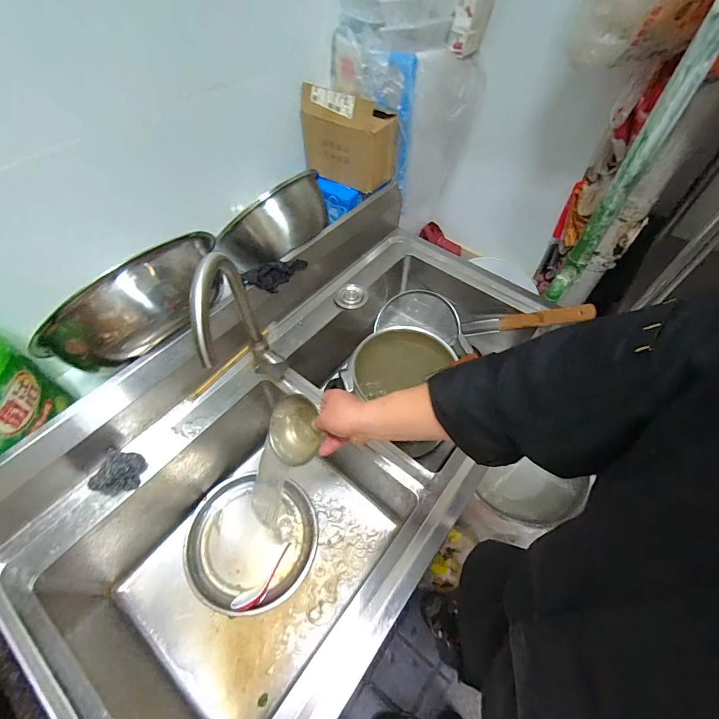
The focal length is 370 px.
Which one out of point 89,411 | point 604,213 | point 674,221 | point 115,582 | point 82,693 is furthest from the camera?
point 674,221

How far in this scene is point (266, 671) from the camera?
71.0 centimetres

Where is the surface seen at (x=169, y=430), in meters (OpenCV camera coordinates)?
(-0.378, 0.141, 0.727)

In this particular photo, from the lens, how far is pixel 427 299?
1122 mm

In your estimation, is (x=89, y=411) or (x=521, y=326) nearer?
(x=89, y=411)

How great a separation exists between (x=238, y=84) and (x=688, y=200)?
4.644ft

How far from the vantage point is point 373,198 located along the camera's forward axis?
1.013 meters

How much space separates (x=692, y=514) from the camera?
0.708 ft

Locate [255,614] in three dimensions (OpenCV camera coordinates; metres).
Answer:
(-0.213, 0.522, 0.746)

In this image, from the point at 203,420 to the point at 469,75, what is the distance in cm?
115.9

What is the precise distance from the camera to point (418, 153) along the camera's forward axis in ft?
3.390

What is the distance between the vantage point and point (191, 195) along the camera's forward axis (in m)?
1.514

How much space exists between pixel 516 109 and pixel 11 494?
1.648 meters

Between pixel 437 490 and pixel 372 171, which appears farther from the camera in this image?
pixel 372 171

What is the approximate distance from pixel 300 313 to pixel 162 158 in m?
1.015

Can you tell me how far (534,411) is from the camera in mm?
367

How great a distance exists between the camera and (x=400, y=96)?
901 millimetres

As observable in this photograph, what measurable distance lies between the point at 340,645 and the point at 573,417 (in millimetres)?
498

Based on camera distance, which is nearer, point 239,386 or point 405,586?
point 405,586

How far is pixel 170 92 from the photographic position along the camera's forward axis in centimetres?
119.8

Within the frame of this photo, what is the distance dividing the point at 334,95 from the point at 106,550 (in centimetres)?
112.0

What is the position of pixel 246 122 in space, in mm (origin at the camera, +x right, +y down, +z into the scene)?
(-394, -823, 1269)

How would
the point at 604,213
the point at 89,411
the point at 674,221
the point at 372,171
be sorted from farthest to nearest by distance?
the point at 674,221 > the point at 372,171 > the point at 604,213 > the point at 89,411
